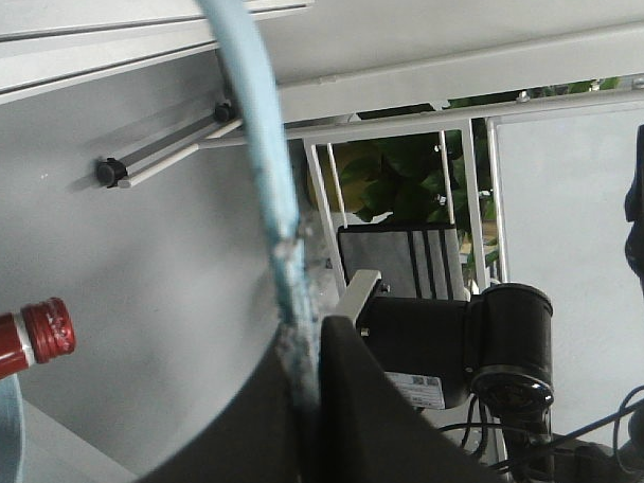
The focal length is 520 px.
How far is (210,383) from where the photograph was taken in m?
1.51

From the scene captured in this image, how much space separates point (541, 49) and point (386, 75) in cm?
36.8

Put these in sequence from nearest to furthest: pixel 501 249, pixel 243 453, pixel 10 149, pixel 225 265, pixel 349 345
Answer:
pixel 243 453 < pixel 349 345 < pixel 10 149 < pixel 501 249 < pixel 225 265

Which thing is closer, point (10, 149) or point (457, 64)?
point (10, 149)

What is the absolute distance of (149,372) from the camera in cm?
128.9

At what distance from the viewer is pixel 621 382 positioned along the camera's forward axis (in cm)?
118.3

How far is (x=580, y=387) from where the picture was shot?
3.995ft

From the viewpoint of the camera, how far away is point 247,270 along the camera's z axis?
5.484ft

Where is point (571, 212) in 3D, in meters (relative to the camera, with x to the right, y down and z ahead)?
(0.504, -0.060, 1.068)

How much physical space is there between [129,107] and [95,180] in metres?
0.20

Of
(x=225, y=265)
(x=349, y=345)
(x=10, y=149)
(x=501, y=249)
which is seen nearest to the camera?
(x=349, y=345)

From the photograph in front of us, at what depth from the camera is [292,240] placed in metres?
0.09

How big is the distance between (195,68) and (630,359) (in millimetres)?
1276

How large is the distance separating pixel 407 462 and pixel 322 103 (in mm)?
1427

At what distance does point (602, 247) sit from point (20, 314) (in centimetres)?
108.0

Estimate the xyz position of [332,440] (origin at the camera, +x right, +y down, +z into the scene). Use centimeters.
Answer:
(0.2, 3.4, 9.2)

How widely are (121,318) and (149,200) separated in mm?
287

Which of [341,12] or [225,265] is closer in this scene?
[341,12]

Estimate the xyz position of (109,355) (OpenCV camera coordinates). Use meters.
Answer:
(-0.474, 0.254, 1.175)

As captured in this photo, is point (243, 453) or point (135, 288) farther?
point (135, 288)

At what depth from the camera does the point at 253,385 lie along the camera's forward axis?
8.7 cm

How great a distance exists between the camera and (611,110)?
96.5cm

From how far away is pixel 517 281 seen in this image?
3.828 ft
